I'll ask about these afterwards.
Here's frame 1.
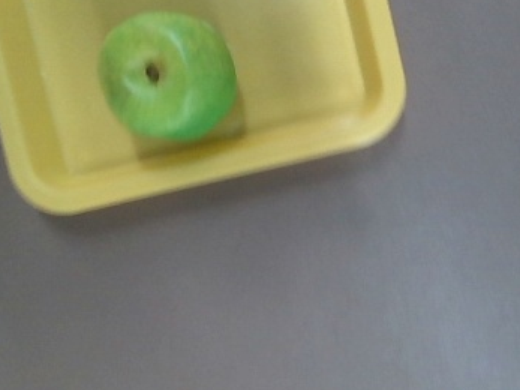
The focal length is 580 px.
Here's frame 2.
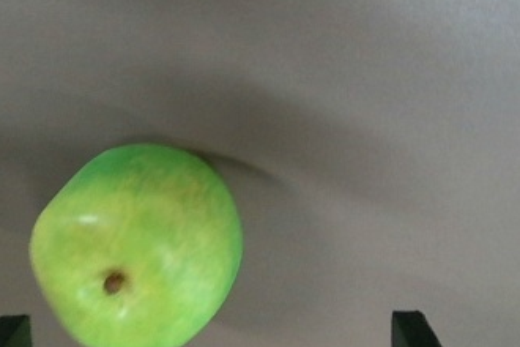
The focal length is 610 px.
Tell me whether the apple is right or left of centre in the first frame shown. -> left
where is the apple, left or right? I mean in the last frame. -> left
